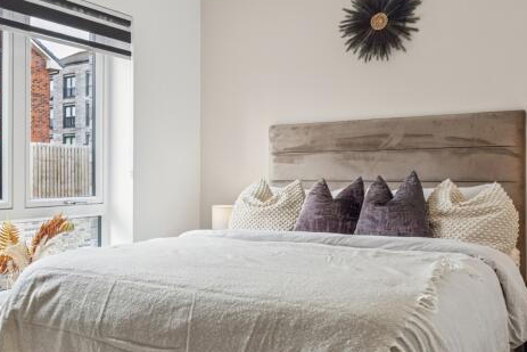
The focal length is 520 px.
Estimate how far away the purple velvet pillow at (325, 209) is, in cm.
297.1
